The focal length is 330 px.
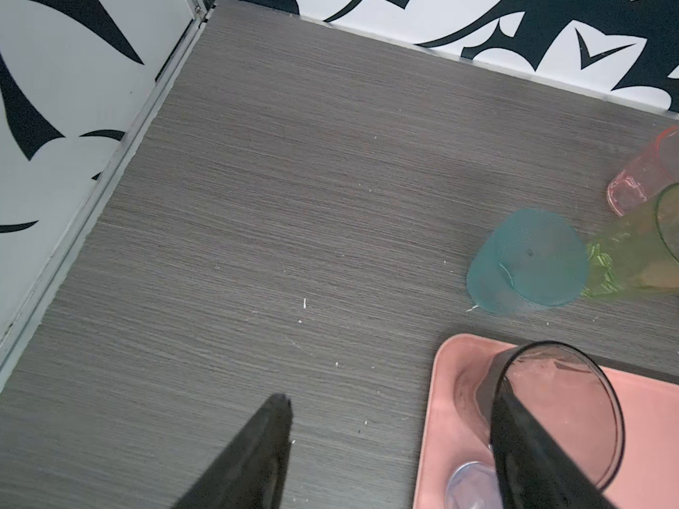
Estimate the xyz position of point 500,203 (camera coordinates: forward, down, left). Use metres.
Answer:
(0.385, -0.061, -0.205)

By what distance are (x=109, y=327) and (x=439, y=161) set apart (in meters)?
0.401

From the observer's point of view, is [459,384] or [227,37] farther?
[227,37]

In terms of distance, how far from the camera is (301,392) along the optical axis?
34.3 cm

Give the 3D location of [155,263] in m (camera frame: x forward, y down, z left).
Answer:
(0.388, 0.007, 0.193)

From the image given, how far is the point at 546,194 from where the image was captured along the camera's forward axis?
0.385m

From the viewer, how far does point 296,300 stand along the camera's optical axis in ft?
1.206

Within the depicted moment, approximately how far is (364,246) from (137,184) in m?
0.273

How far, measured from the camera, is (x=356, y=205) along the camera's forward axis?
1.293 ft

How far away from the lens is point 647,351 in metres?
0.329

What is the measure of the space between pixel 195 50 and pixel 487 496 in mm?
608

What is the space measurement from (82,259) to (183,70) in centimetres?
25.3

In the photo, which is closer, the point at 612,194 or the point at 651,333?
the point at 651,333

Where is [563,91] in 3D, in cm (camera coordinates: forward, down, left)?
(42.7, -22.8, -33.4)

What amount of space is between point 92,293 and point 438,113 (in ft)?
1.467

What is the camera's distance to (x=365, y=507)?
31.3 cm

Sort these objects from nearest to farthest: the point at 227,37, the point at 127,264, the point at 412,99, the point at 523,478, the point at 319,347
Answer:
1. the point at 523,478
2. the point at 319,347
3. the point at 127,264
4. the point at 412,99
5. the point at 227,37

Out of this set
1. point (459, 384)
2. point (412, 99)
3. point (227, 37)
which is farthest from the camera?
point (227, 37)

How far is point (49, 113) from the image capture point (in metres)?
0.400

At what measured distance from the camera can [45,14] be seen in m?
0.365

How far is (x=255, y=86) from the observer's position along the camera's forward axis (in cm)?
44.8

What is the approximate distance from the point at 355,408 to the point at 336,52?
43.4 centimetres
